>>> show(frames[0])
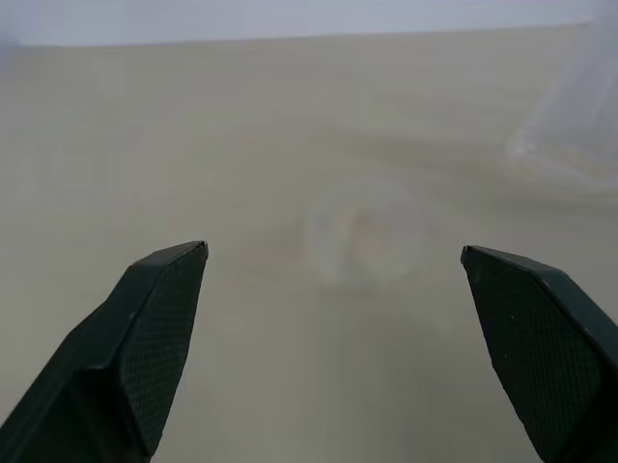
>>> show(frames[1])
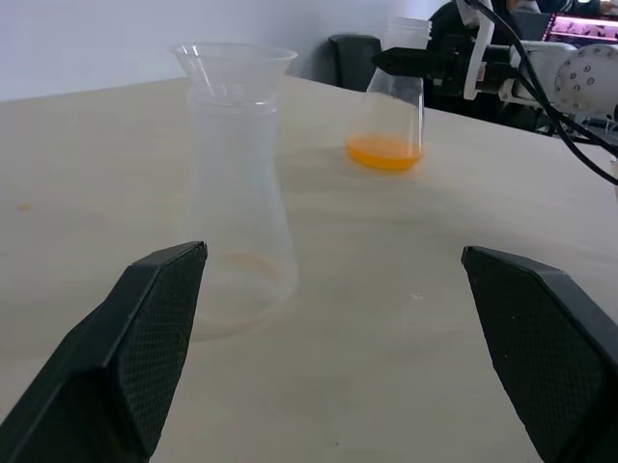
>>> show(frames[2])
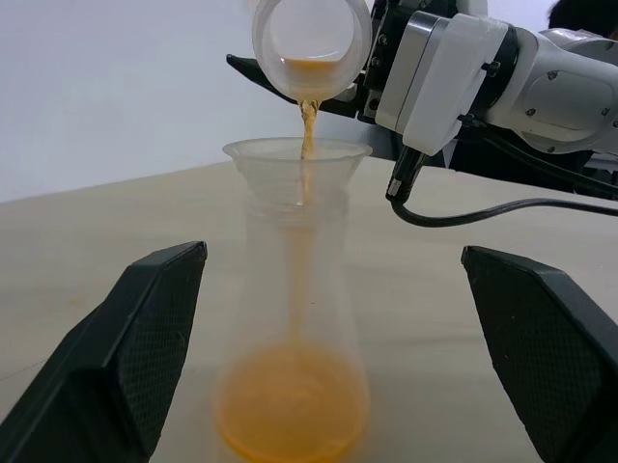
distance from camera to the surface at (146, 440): 2.6 inches
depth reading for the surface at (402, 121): 6.1 inches
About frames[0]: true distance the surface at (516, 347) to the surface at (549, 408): 0.5 inches
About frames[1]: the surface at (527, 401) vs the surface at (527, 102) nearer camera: The surface at (527, 401)
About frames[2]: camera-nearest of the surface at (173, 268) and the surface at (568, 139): The surface at (173, 268)
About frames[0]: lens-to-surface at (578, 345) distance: 2.4 inches
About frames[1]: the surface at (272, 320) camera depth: 8.4 inches
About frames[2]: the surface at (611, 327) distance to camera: 2.4 inches
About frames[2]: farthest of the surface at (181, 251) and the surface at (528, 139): The surface at (528, 139)
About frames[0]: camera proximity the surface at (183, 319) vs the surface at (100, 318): The surface at (100, 318)
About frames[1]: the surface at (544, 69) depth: 12.5 inches
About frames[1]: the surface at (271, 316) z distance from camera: 8.5 inches
